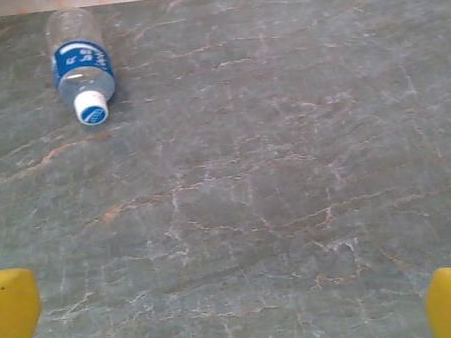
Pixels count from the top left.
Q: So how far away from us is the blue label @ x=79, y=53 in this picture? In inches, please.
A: 16 in.
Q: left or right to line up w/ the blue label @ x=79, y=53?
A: Left.
